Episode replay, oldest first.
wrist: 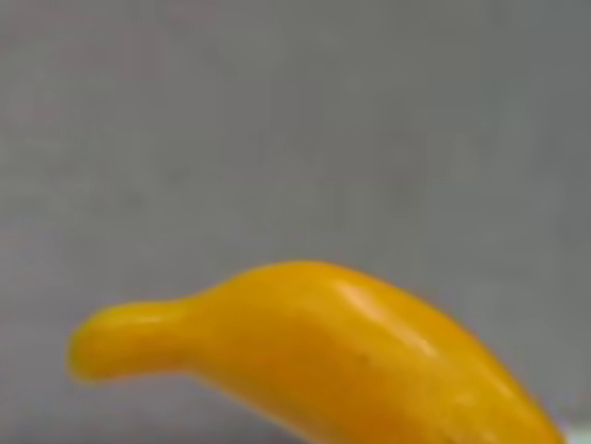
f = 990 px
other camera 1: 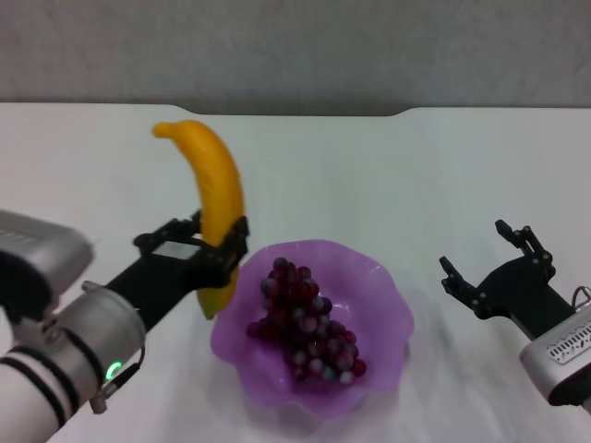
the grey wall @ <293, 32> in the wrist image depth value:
54.9 centimetres
